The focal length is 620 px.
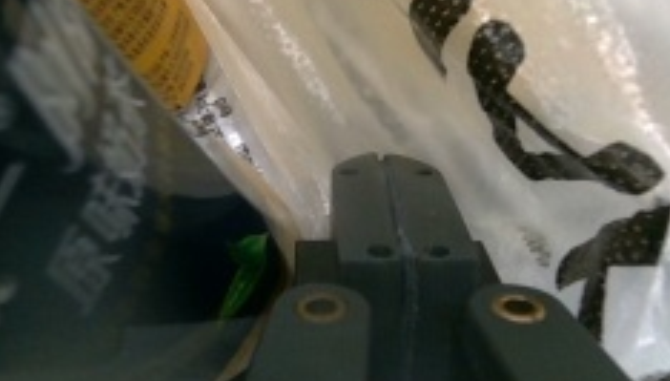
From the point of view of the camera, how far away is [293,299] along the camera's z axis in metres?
0.073

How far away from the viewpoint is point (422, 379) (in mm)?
82

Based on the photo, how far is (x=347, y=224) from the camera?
0.295 feet

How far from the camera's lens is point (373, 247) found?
0.084m

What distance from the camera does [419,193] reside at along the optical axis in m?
0.099

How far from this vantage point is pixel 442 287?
0.266ft

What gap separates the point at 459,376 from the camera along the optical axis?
0.258ft

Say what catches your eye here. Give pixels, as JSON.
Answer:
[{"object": "printed bag wall", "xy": [522, 98]}]
